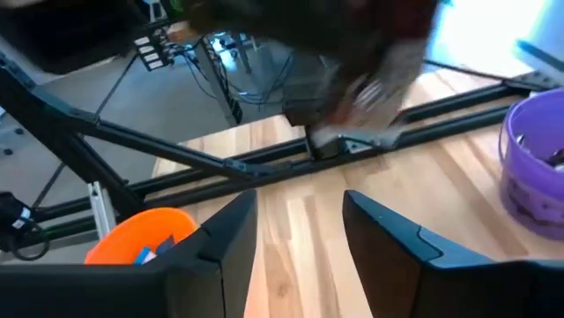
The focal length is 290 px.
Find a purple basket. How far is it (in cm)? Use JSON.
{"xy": [531, 181], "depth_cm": 28.7}
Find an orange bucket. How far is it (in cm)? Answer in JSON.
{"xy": [145, 230], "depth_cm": 37.1}
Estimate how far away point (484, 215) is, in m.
0.362
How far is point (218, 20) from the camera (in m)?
0.103
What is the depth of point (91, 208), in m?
0.573
